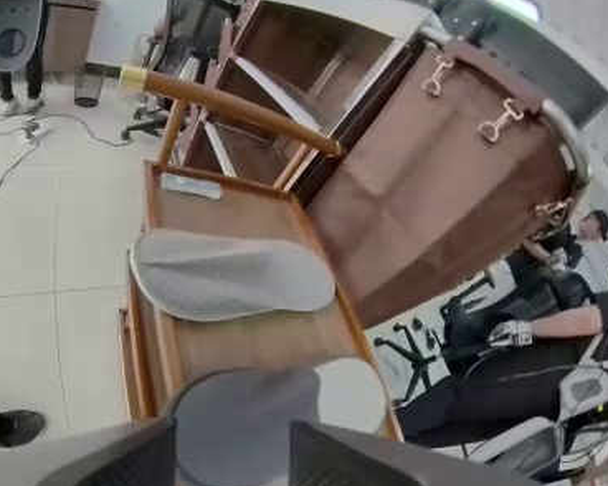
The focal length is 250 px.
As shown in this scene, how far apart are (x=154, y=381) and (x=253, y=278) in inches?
10.28

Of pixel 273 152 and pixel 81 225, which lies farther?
pixel 273 152

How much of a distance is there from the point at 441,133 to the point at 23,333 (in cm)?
116.4

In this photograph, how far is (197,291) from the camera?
0.219 m

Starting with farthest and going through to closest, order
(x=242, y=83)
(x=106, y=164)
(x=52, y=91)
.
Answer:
(x=52, y=91) > (x=106, y=164) > (x=242, y=83)

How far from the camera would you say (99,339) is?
601 millimetres

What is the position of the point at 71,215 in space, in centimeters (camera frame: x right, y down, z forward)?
(-98.9, -17.5, 80.8)

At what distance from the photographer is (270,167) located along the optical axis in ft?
3.510

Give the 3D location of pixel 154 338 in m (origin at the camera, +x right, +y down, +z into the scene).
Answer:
(-0.256, 0.161, 0.357)

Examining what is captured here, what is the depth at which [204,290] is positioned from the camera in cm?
22.4

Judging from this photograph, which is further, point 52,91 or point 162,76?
point 52,91

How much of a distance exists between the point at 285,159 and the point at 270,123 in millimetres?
893

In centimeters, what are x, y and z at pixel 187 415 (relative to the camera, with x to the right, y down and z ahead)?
(-7.9, 12.3, 13.7)

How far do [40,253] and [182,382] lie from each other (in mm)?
995

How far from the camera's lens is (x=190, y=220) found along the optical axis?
1.028 ft

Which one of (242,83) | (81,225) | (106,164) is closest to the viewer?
(81,225)

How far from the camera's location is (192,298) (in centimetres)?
21.4

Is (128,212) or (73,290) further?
(128,212)

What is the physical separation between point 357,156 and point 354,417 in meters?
0.428

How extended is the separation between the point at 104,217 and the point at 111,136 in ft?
2.607

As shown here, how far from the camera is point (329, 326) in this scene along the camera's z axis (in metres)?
0.358

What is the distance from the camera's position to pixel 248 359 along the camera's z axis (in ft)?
0.802

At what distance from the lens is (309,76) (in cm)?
113.0
